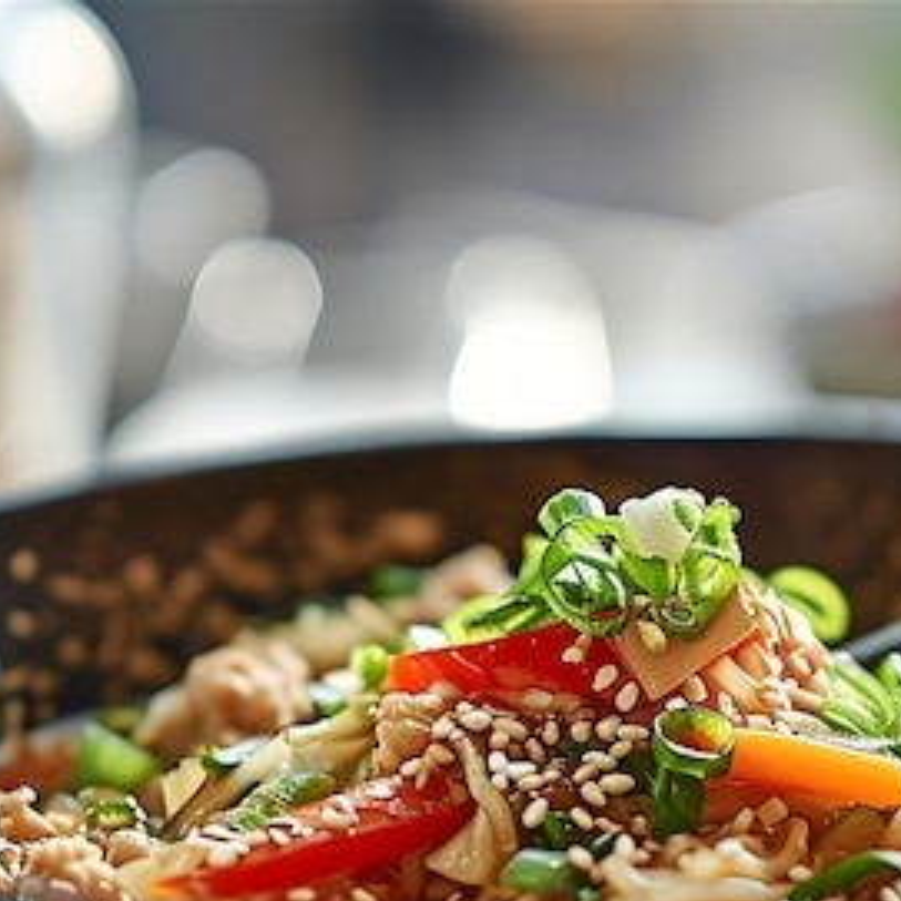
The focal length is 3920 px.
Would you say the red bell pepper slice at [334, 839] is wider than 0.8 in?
No.

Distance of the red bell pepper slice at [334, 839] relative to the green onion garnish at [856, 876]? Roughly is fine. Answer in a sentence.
I get 2 in.

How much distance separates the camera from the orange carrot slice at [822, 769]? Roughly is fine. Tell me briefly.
15 in.

